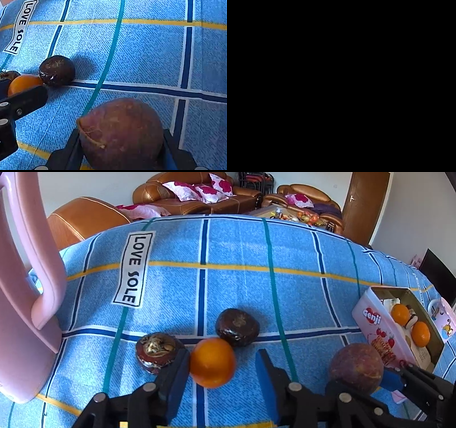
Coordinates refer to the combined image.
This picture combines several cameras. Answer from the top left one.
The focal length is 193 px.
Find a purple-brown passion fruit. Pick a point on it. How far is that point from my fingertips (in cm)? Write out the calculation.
Where the fingertips would meet: pixel (120, 136), depth ≈ 12.9 cm
Purple-brown passion fruit: pixel (122, 134), depth ≈ 9.1 cm
Forward = object depth - fingertip depth = 9.1 - 12.9 = -3.8 cm
Right of the fingertips ≈ 0.0 cm
Down from the fingertips ≈ -1.2 cm
Straight-line distance = √(forward² + right² + down²) = √((-3.8)² + 0.0² + (-1.2)²) = 4.0 cm
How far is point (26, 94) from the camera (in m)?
0.139
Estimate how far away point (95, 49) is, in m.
0.208
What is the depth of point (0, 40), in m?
0.270
